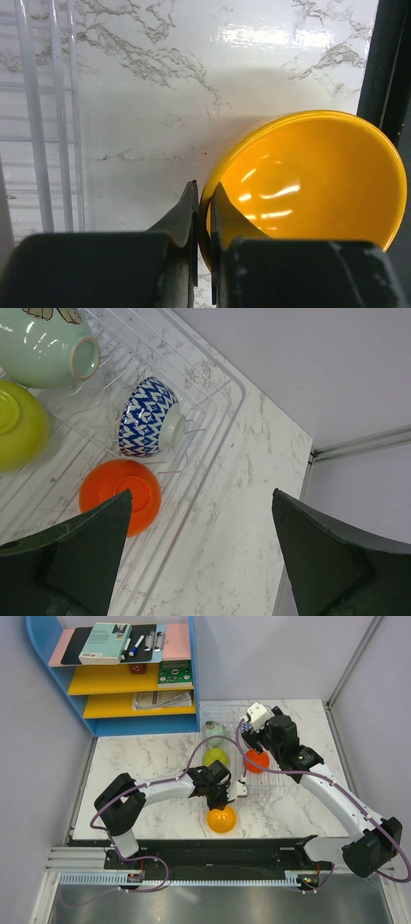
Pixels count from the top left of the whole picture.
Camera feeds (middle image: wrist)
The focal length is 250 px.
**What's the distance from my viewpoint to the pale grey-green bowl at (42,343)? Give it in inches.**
10.0 inches

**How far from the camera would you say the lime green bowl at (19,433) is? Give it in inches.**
10.5 inches

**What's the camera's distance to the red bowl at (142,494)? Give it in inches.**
12.7 inches

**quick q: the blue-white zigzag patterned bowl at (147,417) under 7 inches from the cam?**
no

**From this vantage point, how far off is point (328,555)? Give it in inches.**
3.3 inches

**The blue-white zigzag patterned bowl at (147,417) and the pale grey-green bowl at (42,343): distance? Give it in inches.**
5.1 inches

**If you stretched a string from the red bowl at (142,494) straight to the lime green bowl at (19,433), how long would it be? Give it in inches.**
5.9 inches

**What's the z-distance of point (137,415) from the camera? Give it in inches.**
11.8 inches

